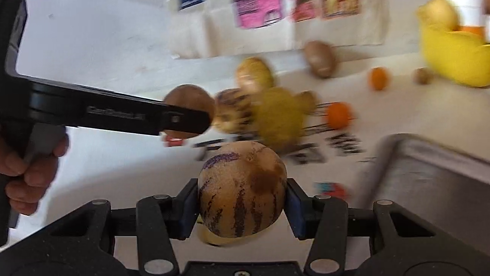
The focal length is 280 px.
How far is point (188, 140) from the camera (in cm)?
31.5
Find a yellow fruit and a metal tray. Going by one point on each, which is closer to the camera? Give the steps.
Yellow fruit: at (279, 118), depth ≈ 26.4 cm
Metal tray: at (433, 191), depth ≈ 21.5 cm
Compare the depths: 21.5 < 26.4
Answer: metal tray
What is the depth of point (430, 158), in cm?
25.0
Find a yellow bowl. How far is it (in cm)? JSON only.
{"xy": [460, 56], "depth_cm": 34.3}
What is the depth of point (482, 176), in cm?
21.3
